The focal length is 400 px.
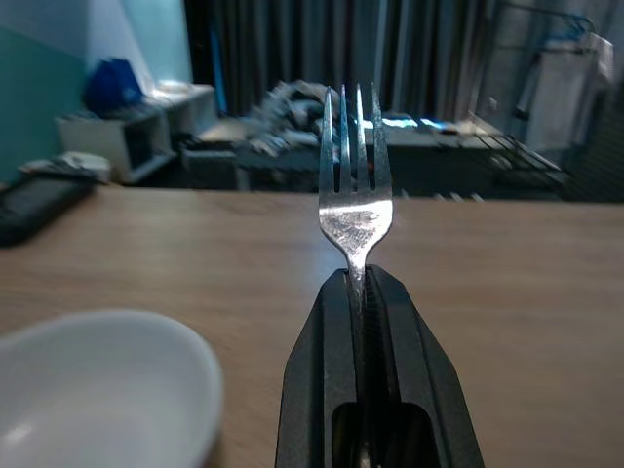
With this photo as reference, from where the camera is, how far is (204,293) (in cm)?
35.3

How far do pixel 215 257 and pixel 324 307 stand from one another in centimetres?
34.8

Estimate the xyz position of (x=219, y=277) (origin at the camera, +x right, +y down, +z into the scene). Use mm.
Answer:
(-89, 48, 379)

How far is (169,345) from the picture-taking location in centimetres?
23.7

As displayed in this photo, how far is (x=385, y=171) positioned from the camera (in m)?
0.133

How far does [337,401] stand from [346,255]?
0.050m

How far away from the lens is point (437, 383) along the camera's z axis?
7.0 centimetres

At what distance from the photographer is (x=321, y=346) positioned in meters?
0.074

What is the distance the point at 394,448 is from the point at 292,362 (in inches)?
0.94

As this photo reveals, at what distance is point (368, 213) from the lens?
0.404 ft

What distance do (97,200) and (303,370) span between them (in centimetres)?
59.7

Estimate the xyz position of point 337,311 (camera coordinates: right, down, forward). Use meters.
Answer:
(0.005, 0.017, 0.082)

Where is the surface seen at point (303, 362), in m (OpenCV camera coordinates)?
(-0.002, 0.025, 0.074)

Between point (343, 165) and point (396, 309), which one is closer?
point (396, 309)

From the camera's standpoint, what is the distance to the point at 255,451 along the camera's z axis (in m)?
0.214

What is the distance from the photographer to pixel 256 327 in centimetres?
30.9

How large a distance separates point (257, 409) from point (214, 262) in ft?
0.641

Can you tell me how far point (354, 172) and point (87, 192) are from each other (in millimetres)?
543

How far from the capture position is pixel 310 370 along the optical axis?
2.81 inches
